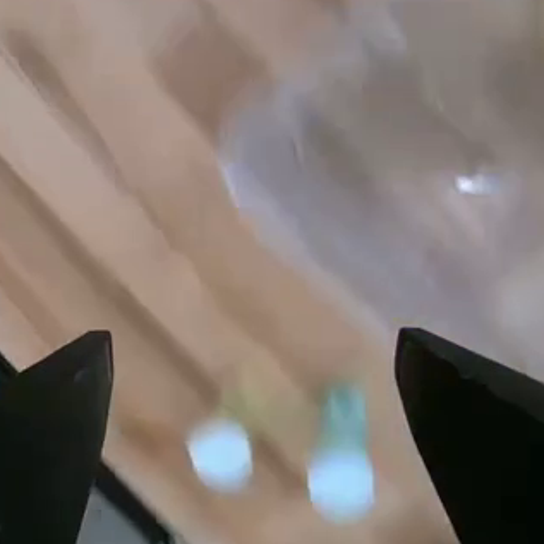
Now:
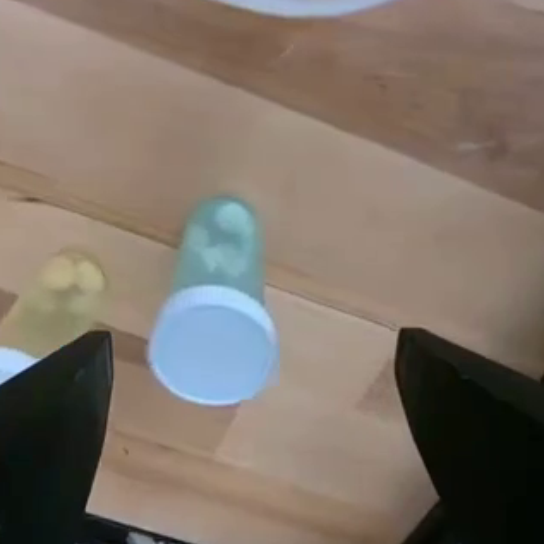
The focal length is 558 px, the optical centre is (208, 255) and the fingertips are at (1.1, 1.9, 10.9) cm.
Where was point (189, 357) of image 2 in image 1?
[329, 474]
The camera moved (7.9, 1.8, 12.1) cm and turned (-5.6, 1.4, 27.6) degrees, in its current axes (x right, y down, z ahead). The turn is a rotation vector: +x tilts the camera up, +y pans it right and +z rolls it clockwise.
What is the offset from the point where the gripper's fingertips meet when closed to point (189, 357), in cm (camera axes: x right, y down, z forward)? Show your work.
Match in image 1: (329, 474)
Lens distortion: small
With the camera's turn undone = (329, 474) rotated by (5.6, -1.4, -27.6) degrees = (384, 340)
Parallax in x = 384 − 189 = 195 px
Pixels from centre = 384 − 208 = 176 px
Depth = (focal length × move right − pixels from centre × move ahead) ÷ parallax = (558 × 7.9 − 176 × 12.1) ÷ 195 = (4408.2 − 2129.6) ÷ 195 = 2278.6 ÷ 195 = 11.7 cm
Right of the camera = (x − centre x) × depth ÷ focal length = (189 − 208) × 11.7 ÷ 558 = -0.4 cm
Down from the camera = (y − centre y) × depth ÷ focal length = (357 − 255) × 11.7 ÷ 558 = 2.1 cm
From the fingertips = (right, down, depth) − fingertips = (-0.4, 2.1, 11.7) − (1.1, 1.9, 10.9) = (-1.5, 0.2, 0.8) cm
Between the fingers? maybe
